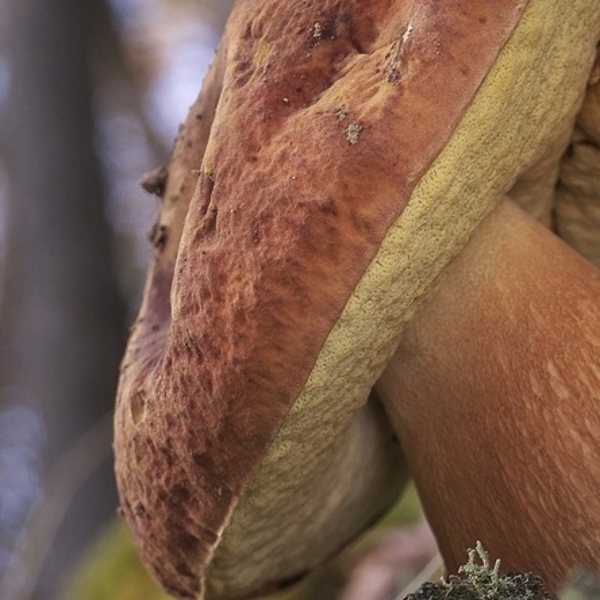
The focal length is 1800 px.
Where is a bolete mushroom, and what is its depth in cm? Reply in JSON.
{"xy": [385, 252], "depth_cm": 27.6}
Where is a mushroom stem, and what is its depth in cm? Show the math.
Pixel: (539, 403)
Endpoints: (512, 203), (561, 581)
Apparent size = √((561 - 512)² + (581 - 203)²) = 381 px
Actual size ≈ 6.6 cm
Distance = focal length × actual size / apparent size = 1800 × 6.6 / 381 = 31.2 cm
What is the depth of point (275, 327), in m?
0.273
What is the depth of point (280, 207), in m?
0.274
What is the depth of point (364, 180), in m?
0.269
